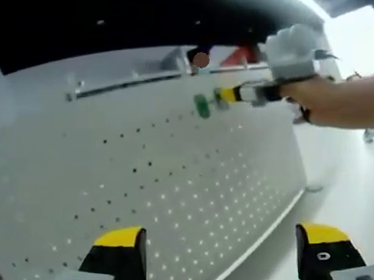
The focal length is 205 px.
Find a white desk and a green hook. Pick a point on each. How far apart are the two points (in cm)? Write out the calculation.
White desk: at (361, 205), depth ≈ 36.2 cm
Green hook: at (202, 107), depth ≈ 36.1 cm
Offset across the image ≈ 41.2 cm
Depth offset = 36.2 - 36.1 = 0.1 cm
Total distance = sqrt(offset across the image^2 + depth offset^2) = sqrt(41.2^2 + 0.1^2) = 41.2 cm
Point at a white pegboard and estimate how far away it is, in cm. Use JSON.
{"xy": [148, 177], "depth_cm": 27.5}
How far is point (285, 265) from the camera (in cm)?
30.4
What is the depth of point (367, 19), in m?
3.228
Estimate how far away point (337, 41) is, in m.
3.887
